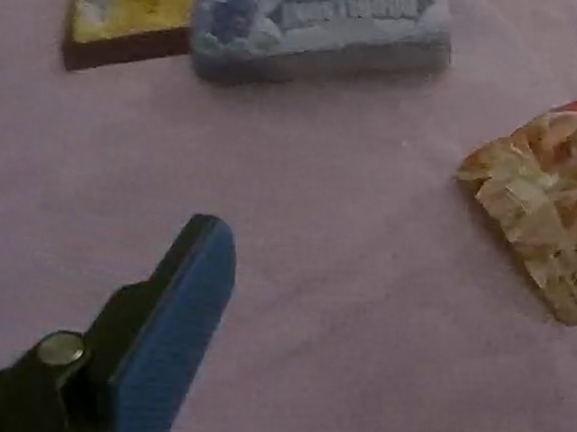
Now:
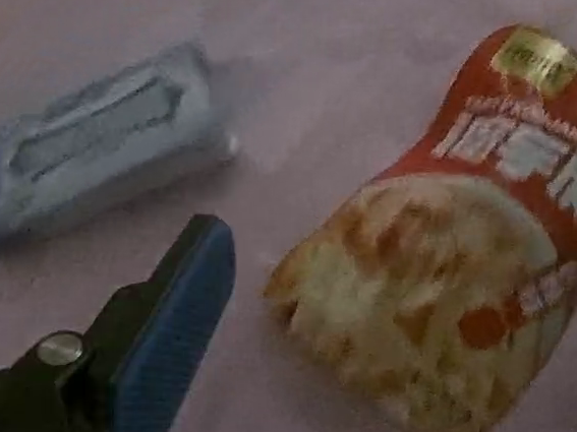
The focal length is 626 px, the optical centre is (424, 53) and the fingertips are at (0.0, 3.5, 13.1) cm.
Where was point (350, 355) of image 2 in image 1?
[519, 223]
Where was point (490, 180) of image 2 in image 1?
out of view
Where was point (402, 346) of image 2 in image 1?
[557, 226]
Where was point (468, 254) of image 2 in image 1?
out of view
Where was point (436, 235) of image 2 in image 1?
out of view
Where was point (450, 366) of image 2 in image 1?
out of view
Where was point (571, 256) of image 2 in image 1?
out of view
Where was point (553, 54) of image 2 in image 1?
out of view
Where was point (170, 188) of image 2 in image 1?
[393, 72]
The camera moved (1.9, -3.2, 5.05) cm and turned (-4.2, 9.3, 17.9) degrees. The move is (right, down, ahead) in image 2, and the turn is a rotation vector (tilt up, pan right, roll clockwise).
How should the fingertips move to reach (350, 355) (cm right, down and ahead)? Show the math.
Match in image 1: (519, 223)
Lens distortion: too large to triangulate
Depth by eye ≈ 11.4 cm
Right of the camera ≈ -1.5 cm
Down from the camera ≈ 6.0 cm
From the fingertips = (right, down, depth) - fingertips = (-1.5, 6.0, 11.4) - (0.0, 3.5, 13.1) = (-1.5, 2.5, -1.7) cm
Between the fingers? no
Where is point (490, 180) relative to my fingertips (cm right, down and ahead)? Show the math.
Match in image 1: out of view, so can't triangulate
Depth by eye ≈ 12.8 cm
Right of the camera = (x - centre x) * depth / focal length = (490 - 424) * 12.8 / 626 = 1.3 cm
Down from the camera = (y - centre y) * depth / focal length = (180 - 53) * 12.8 / 626 = 2.6 cm
From the fingertips = (right, down, depth) - fingertips = (1.3, 2.6, 12.8) - (0.0, 3.5, 13.1) = (1.3, -0.9, -0.3) cm
Between the fingers? yes
